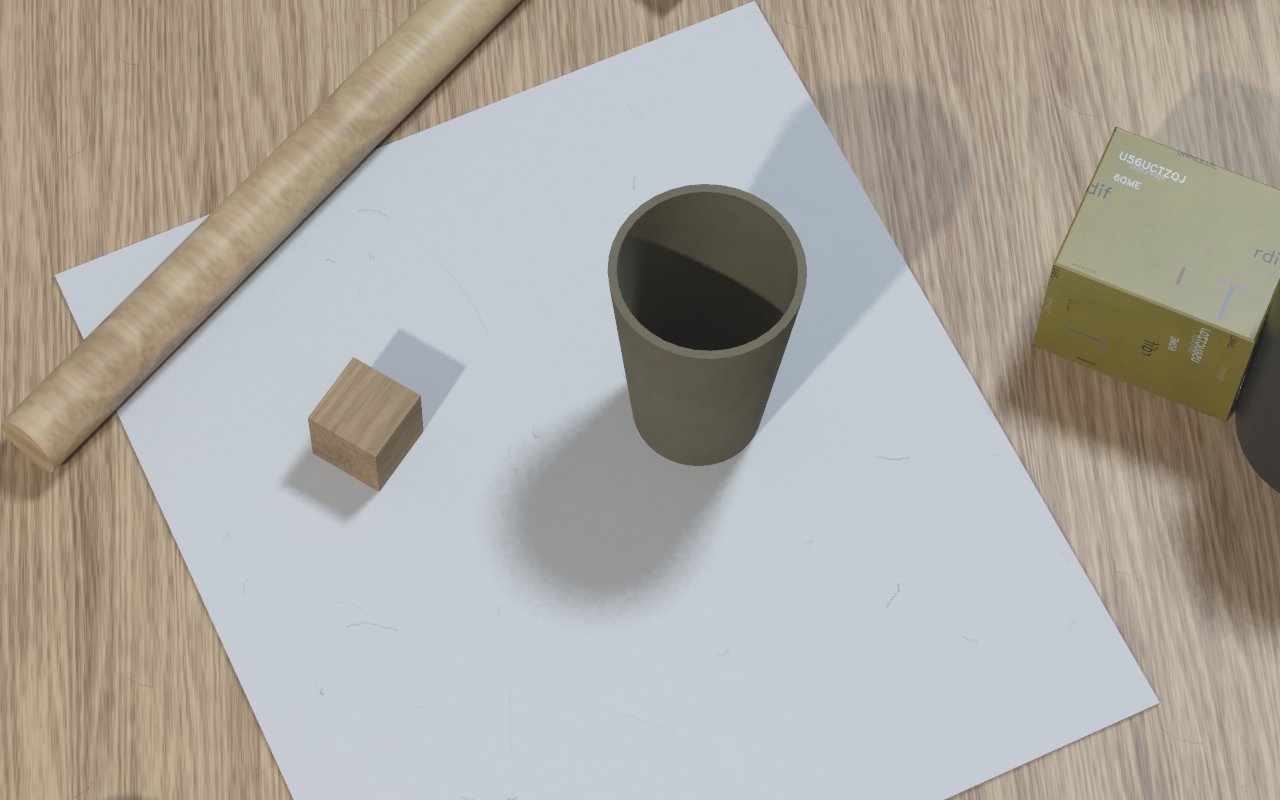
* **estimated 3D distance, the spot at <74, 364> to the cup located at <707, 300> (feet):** 0.7
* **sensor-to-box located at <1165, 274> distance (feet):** 4.0
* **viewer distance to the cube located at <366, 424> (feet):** 4.0
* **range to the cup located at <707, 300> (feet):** 4.1
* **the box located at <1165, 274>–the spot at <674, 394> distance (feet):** 0.6
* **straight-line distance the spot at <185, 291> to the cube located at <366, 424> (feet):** 0.3
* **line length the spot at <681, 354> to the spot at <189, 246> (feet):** 0.7
